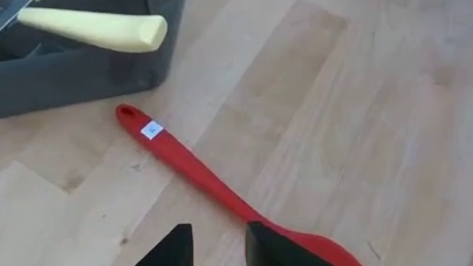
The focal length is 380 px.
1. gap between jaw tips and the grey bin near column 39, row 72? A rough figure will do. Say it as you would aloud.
seventeen centimetres
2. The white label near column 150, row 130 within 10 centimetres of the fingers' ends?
no
